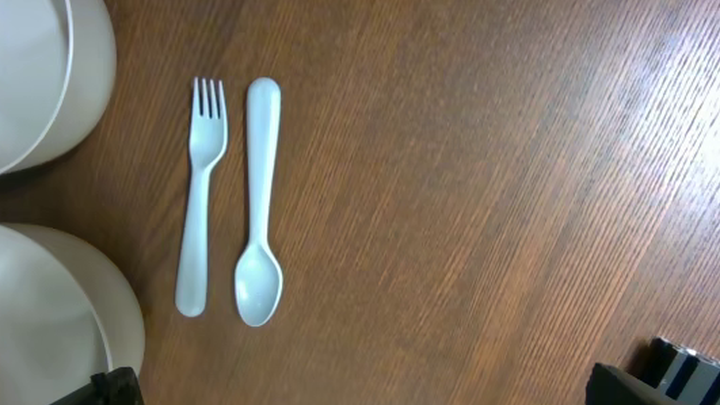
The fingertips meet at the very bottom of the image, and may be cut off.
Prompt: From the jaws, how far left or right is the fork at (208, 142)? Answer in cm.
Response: left: 9.7 centimetres

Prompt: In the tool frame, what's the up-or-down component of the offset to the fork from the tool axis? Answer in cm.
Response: up: 0.4 centimetres

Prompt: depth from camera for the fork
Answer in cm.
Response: around 28.9 centimetres

